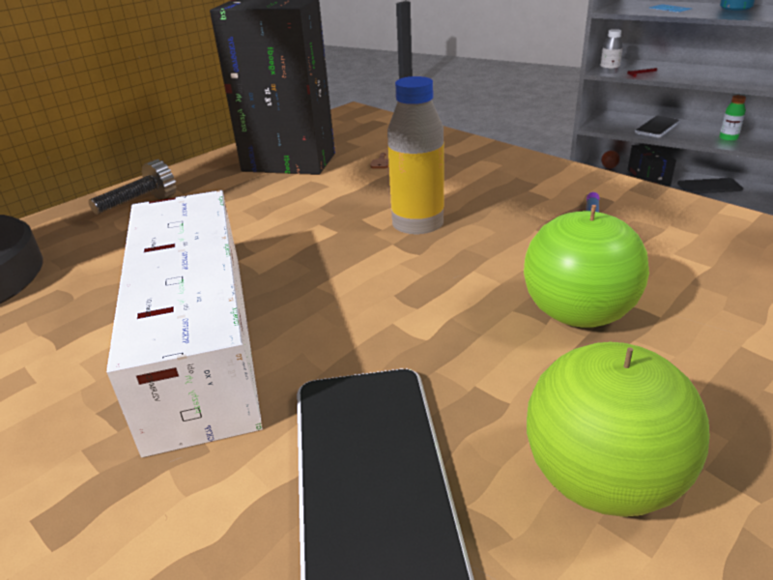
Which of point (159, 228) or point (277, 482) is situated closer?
point (277, 482)

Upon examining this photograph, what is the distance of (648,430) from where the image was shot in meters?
0.264

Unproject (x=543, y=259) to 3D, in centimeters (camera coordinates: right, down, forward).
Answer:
(10.1, -1.9, 40.1)

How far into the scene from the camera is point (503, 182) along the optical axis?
62.8 centimetres

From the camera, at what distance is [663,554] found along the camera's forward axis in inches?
11.36

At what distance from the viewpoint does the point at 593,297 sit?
387 mm

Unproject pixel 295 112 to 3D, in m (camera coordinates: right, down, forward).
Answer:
(-0.092, -0.179, 0.631)

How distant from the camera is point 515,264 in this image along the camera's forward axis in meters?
0.500

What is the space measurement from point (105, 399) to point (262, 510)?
143mm

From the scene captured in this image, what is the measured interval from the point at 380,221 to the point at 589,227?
0.731 ft

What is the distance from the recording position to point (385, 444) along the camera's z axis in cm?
34.1

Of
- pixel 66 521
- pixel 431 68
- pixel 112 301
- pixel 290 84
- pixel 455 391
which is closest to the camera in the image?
pixel 66 521

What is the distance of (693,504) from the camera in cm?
31.0

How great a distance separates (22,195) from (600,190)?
612 mm

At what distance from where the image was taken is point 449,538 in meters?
0.292

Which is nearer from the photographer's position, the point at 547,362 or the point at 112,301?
the point at 547,362

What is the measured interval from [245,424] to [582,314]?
21.8cm
